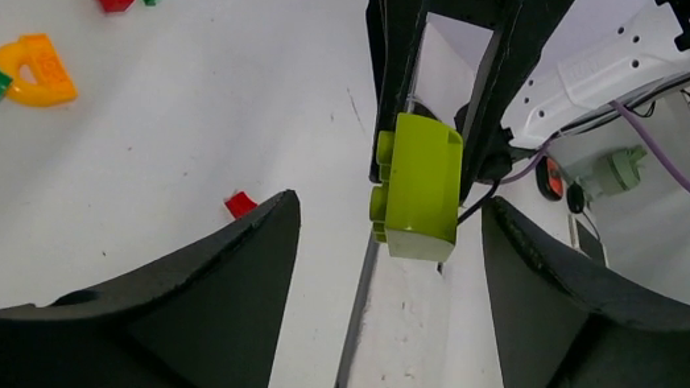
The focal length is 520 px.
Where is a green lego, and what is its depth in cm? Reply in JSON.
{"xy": [414, 205], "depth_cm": 12.8}
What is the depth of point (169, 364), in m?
0.072
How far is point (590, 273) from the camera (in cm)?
8.9
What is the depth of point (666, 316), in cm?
6.6
